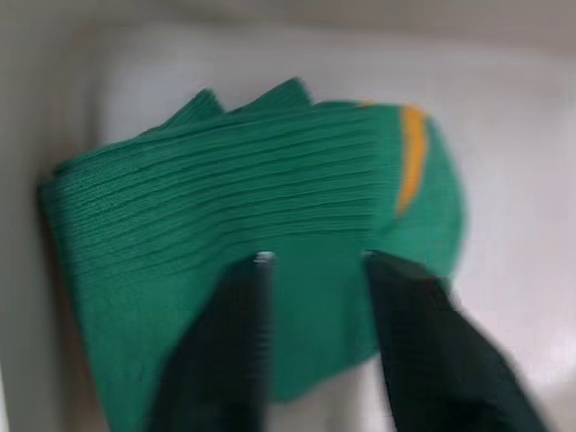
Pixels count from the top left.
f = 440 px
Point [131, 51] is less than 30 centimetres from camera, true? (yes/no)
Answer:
Yes.
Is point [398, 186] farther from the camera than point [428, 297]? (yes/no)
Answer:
Yes.
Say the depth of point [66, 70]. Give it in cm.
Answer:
Somewhere near 12.4 centimetres.
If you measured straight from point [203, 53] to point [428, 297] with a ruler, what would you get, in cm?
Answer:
Just about 10.3 centimetres.
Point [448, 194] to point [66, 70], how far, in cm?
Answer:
Best guess: 12.2 centimetres.
